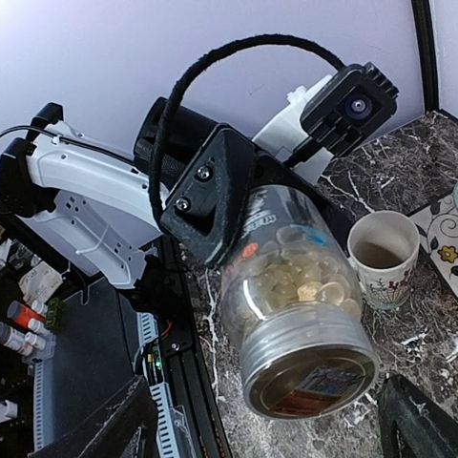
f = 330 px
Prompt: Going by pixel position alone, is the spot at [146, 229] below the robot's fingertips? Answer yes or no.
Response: No

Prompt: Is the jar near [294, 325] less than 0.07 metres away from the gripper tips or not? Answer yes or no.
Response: Yes

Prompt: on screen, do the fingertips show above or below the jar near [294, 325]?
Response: Below

